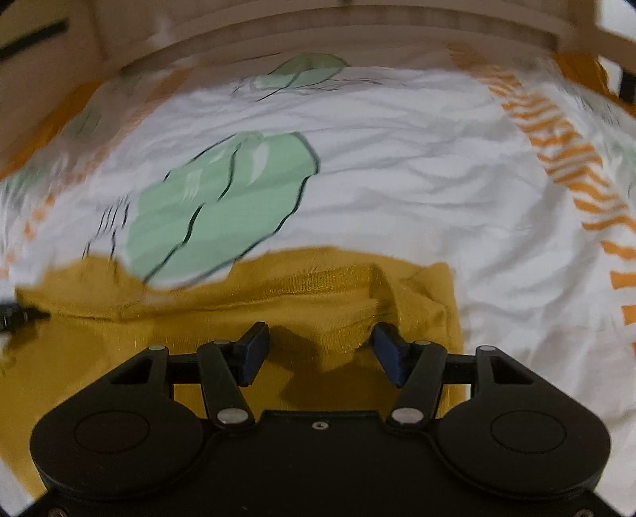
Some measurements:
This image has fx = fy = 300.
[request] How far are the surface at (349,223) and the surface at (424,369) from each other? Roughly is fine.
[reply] About 15 cm.
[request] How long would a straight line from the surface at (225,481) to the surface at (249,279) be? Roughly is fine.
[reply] About 16 cm.
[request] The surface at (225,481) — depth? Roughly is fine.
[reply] About 4 cm.
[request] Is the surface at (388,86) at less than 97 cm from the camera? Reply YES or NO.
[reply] YES.
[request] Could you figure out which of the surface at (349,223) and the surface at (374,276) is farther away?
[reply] The surface at (349,223).
